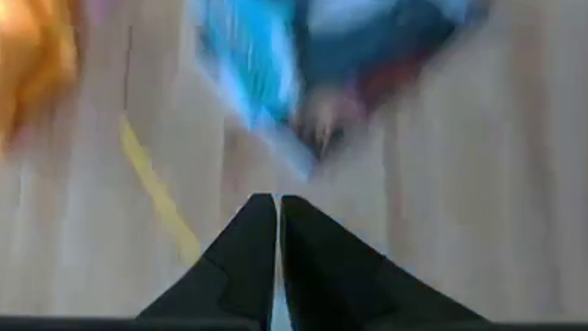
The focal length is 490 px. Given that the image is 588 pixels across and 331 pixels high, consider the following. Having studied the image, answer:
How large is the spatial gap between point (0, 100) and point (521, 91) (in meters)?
0.42

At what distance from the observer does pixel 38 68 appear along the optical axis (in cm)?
38.1

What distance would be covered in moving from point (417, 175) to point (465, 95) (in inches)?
3.15

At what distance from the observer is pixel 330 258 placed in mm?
76

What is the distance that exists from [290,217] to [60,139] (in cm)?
37.4

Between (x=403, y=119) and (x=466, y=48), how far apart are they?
84 mm

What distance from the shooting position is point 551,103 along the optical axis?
1.382ft

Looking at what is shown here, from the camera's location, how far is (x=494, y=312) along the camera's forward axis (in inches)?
15.17

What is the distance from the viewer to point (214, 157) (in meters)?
0.41

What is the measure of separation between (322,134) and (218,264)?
33.7 cm

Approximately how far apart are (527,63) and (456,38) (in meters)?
0.06

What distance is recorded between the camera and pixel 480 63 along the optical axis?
0.43 meters

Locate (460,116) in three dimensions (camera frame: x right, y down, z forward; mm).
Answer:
(134, -41, 417)

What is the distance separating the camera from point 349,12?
0.42 metres

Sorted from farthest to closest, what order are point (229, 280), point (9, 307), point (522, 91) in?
1. point (522, 91)
2. point (9, 307)
3. point (229, 280)

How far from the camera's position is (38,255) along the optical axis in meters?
0.38

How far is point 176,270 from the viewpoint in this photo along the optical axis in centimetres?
38.5

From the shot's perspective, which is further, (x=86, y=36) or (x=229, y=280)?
(x=86, y=36)

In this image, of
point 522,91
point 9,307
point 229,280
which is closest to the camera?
point 229,280

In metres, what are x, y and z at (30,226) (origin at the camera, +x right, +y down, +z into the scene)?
(-0.222, 0.052, 0.388)

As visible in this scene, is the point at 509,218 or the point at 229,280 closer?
the point at 229,280

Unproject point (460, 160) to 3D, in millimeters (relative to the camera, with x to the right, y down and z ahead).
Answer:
(131, -5, 409)
